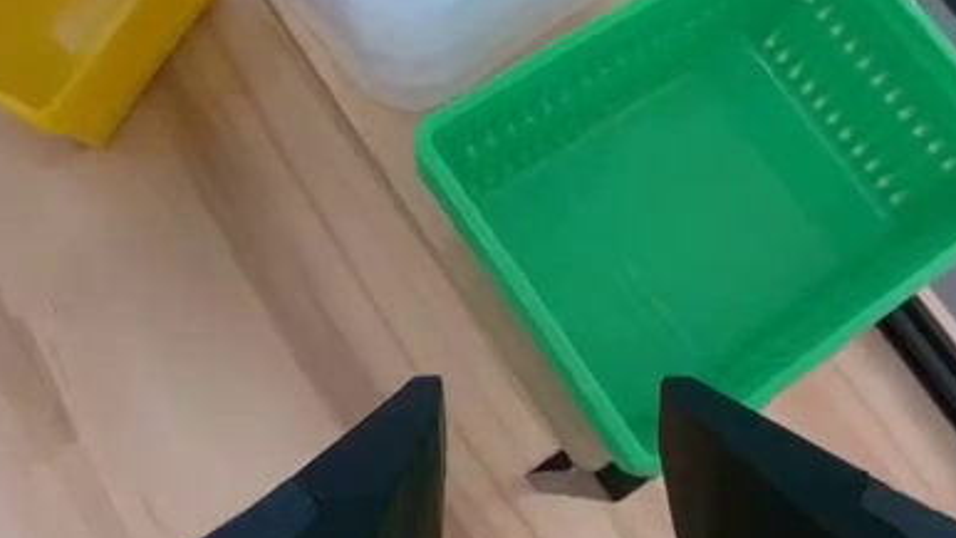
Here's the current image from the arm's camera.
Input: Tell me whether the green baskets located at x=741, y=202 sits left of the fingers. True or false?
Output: false
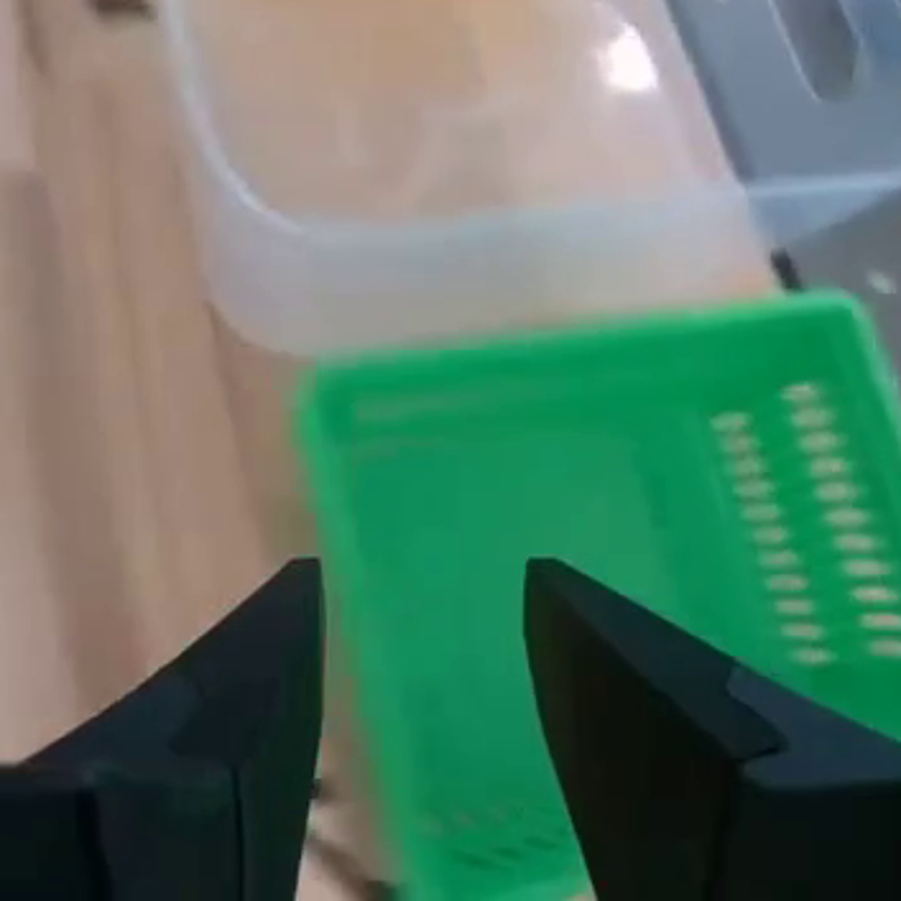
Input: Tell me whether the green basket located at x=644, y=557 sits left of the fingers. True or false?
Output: false
